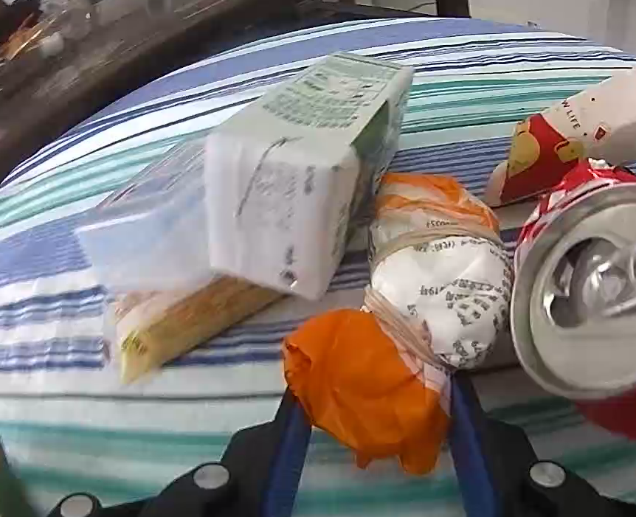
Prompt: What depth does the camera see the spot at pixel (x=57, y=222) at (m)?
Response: about 0.259 m

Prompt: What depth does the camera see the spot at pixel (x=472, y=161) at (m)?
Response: about 0.205 m

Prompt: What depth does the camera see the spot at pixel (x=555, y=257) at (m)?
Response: about 0.095 m

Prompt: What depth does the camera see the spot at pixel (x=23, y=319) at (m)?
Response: about 0.205 m

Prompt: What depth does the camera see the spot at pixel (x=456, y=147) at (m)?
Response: about 0.216 m

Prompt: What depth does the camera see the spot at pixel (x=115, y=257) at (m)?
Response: about 0.158 m

